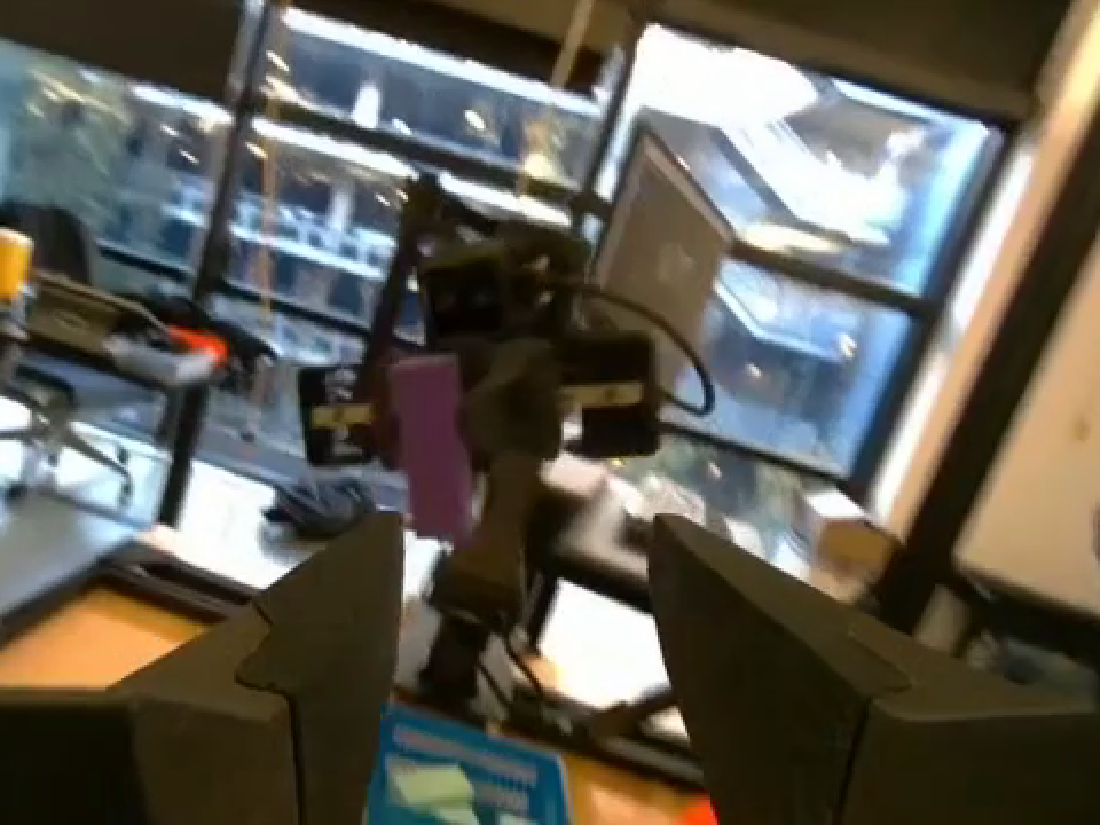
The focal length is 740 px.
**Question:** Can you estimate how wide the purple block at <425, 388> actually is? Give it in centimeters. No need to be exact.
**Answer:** approximately 3 centimeters

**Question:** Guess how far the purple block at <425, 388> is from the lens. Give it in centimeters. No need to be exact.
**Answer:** approximately 31 centimeters

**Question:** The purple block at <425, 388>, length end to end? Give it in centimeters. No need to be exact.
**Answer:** approximately 8 centimeters

